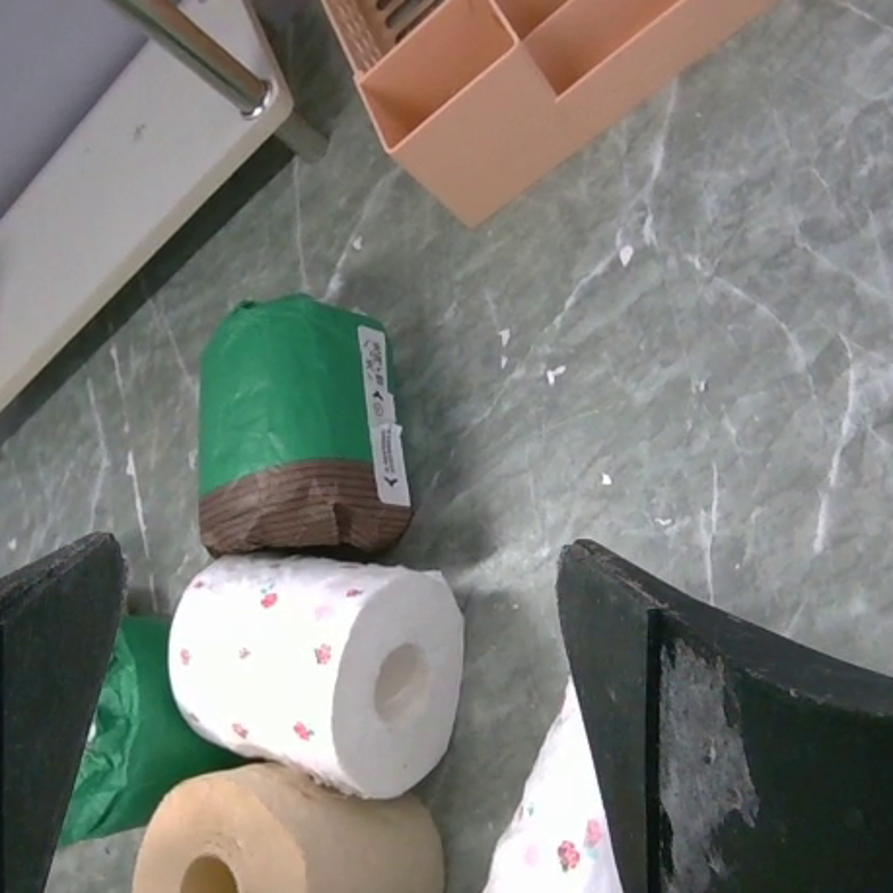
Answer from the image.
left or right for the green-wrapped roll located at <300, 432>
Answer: left
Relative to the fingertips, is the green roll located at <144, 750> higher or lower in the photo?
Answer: lower
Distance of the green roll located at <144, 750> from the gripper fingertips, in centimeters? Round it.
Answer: ~29 cm
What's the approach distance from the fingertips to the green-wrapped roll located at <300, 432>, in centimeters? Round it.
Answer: ~17 cm
